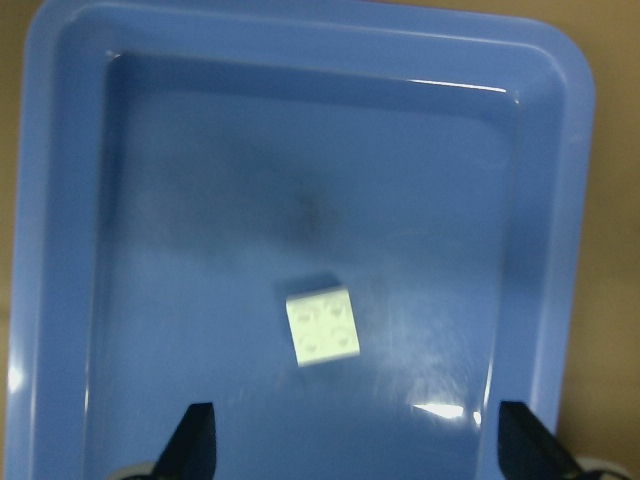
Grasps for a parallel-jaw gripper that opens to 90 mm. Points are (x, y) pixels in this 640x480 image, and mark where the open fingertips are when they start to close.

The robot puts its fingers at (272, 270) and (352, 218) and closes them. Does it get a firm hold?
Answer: No

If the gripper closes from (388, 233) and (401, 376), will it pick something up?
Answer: No

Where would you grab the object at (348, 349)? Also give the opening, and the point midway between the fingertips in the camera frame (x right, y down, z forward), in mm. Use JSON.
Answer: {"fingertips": [[271, 331], [371, 308]], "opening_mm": 54, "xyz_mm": [-1, 41, 243]}

